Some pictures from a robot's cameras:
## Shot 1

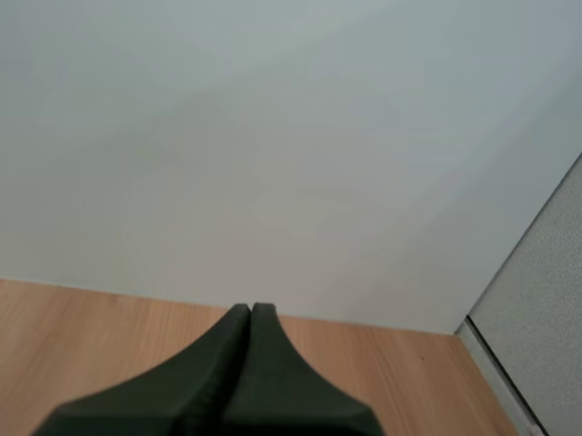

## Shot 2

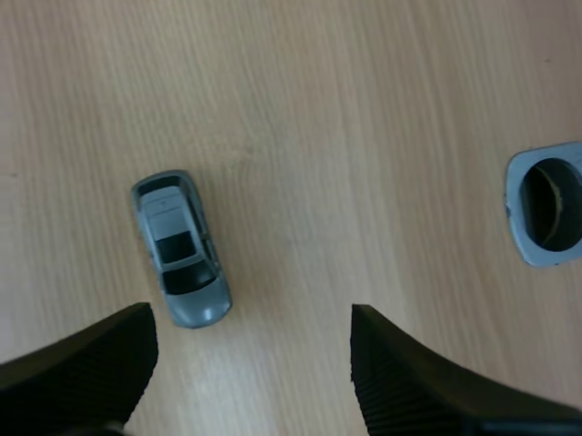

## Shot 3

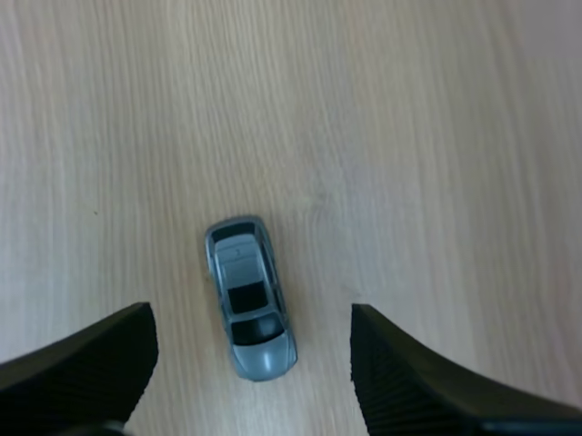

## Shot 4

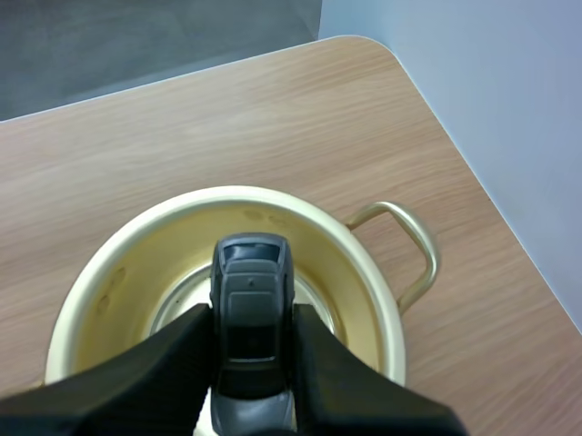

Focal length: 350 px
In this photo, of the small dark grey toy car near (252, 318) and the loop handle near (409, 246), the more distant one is the loop handle.
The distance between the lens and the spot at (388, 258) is 0.262 meters.
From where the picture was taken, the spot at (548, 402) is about 0.229 meters away.
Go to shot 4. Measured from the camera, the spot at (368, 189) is 0.283 meters away.
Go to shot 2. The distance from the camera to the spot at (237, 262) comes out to 0.165 meters.
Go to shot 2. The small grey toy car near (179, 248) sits 0.139 meters from the camera.
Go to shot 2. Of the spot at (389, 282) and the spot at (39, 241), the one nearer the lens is the spot at (39, 241).
